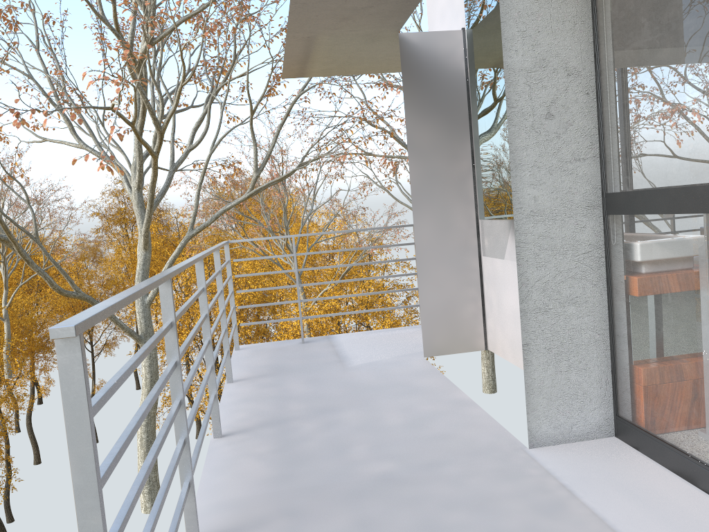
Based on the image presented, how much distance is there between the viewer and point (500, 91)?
10.8ft

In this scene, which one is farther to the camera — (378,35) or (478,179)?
(378,35)

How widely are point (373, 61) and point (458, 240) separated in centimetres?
171

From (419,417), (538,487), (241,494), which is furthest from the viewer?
(419,417)

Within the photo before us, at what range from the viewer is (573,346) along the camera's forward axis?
2.68 m

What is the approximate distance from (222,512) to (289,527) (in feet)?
1.04

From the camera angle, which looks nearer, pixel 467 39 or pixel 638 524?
pixel 638 524

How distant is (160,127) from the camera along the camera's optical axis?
1335cm

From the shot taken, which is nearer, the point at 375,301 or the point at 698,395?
the point at 698,395

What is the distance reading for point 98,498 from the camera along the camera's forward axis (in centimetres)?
107

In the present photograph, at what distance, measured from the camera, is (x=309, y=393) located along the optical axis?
3.82 metres

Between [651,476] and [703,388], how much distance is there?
462mm

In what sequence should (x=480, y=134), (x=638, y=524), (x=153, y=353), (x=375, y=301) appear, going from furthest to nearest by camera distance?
(x=375, y=301) → (x=153, y=353) → (x=480, y=134) → (x=638, y=524)

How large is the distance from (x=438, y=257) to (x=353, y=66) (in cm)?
188

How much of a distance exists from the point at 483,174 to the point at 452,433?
1555 mm

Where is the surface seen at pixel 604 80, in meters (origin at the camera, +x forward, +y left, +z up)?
(3.41, -1.39, 1.00)

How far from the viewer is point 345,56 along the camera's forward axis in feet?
15.8

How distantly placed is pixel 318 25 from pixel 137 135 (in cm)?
944

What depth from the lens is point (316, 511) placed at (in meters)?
2.28

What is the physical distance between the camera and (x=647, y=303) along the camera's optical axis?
2175mm

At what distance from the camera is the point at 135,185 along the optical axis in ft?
51.3

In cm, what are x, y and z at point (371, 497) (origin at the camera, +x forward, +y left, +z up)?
(236, -7, -91)

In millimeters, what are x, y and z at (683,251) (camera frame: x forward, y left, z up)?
(2304, -1236, 33)
